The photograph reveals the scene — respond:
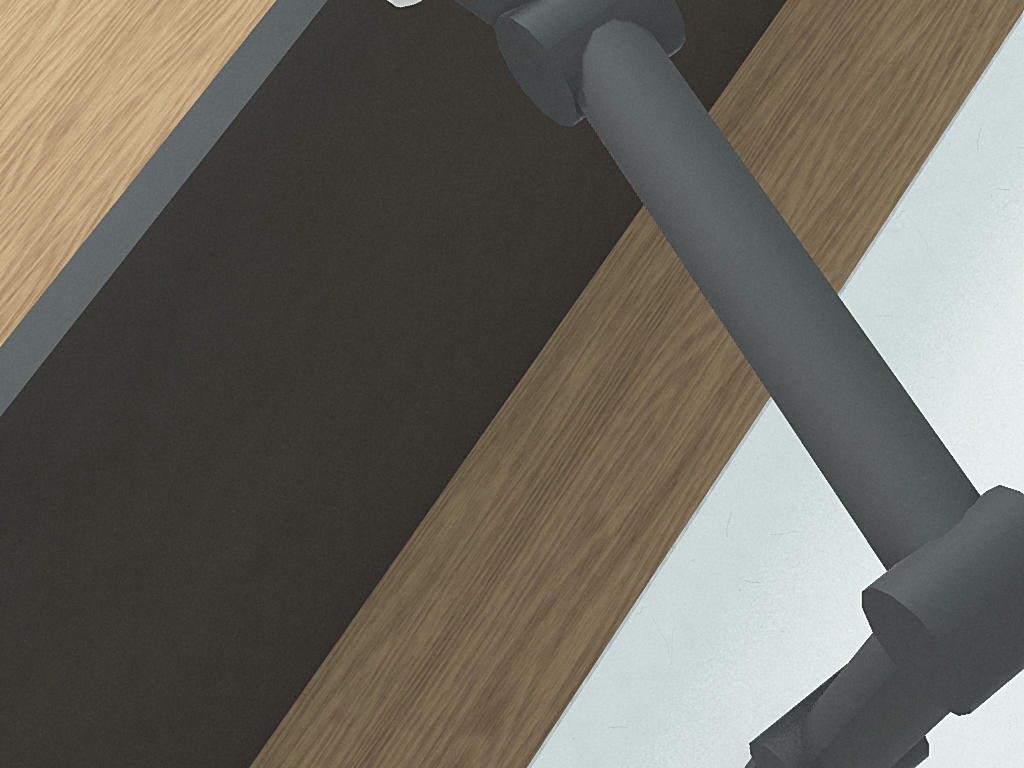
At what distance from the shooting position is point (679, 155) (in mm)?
910

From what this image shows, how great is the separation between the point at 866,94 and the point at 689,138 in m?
1.189

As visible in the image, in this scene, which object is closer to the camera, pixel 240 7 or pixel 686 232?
pixel 686 232

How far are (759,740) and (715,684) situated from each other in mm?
164

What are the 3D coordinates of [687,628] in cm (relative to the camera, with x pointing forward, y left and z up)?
(121.0, -8.7, -12.2)

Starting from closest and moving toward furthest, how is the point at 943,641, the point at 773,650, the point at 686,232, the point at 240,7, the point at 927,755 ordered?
the point at 943,641 → the point at 686,232 → the point at 927,755 → the point at 773,650 → the point at 240,7

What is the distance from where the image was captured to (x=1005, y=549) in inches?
30.76

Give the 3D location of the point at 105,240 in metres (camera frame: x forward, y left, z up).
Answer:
(1.083, 0.181, 0.064)

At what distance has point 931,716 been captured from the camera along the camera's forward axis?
0.884 m

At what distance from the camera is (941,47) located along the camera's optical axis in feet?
6.849

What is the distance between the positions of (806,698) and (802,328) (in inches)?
9.86

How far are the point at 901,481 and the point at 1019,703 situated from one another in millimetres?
424

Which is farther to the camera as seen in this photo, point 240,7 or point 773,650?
point 240,7

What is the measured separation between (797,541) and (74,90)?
1.036 metres

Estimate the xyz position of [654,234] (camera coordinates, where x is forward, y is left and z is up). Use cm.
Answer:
(201.7, -11.8, 12.4)

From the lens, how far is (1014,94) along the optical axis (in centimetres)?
132.7

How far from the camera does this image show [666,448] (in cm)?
194.5

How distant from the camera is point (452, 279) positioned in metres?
1.604

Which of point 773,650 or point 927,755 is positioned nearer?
point 927,755

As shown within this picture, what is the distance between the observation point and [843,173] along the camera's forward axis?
6.694 feet

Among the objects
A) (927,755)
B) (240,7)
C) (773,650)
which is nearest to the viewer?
(927,755)

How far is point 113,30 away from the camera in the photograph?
2.086m

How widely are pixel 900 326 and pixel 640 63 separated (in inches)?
14.89
